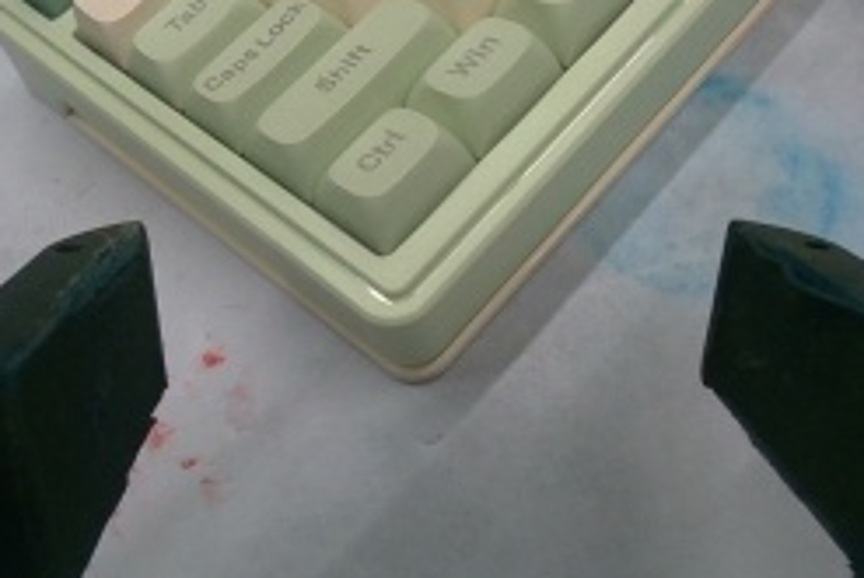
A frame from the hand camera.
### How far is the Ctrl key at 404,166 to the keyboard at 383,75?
approximately 2.1 cm

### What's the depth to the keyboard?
approximately 13.1 cm

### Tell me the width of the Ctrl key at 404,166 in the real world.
approximately 2.2 cm

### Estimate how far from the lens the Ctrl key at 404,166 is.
approximately 12.0 cm

